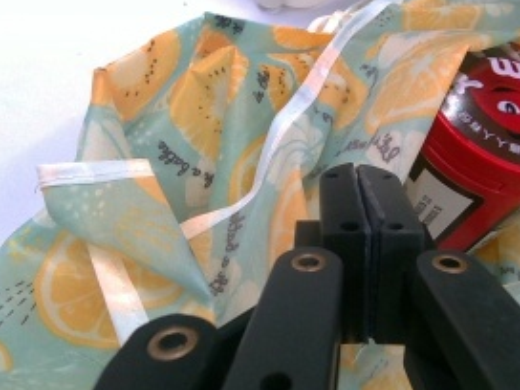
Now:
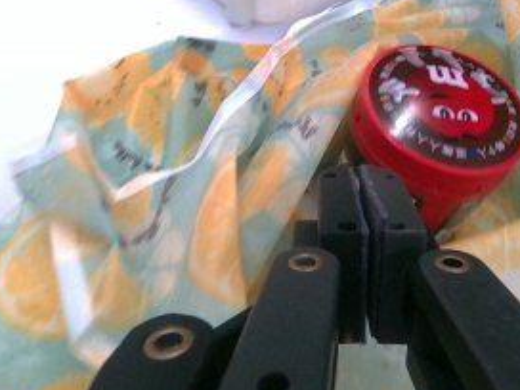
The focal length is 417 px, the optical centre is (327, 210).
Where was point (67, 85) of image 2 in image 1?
[98, 74]
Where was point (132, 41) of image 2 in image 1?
[158, 25]
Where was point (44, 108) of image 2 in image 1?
[70, 95]
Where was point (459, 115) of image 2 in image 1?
out of view
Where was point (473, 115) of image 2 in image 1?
out of view
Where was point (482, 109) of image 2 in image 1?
out of view
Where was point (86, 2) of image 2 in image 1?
out of view
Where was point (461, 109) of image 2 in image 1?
out of view
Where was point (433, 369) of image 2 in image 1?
on the gripper
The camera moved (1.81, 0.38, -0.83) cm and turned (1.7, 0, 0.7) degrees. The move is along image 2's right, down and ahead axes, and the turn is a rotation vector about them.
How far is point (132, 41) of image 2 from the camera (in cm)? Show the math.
Same point in image 1: (158, 25)
Lens distortion: small
With the camera's turn undone = (158, 25) rotated by (-1.7, 0, -0.7) degrees = (158, 42)
Parallax in x = 158 - 132 = 26 px
Pixels from centre = 158 - 327 = -169 px
Depth = (focal length × move right - pixels from centre × move ahead) / parallax = (417 × 1.81 - (-169) × (-0.83)) / 26 = (754.77 - 140.27) / 26 = 614.5 / 26 = 23.6 cm
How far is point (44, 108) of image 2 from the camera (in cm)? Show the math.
Same point in image 1: (70, 95)
Lens distortion: small
With the camera's turn undone = (70, 95) rotated by (-1.7, 0, -0.7) degrees = (71, 111)
Parallax in x = 71 - 44 = 27 px
Pixels from centre = 71 - 327 = -256 px
Depth = (focal length × move right - pixels from centre × move ahead) / parallax = (417 × 1.81 - (-256) × (-0.83)) / 27 = (754.77 - 212.48) / 27 = 542.29 / 27 = 20.1 cm
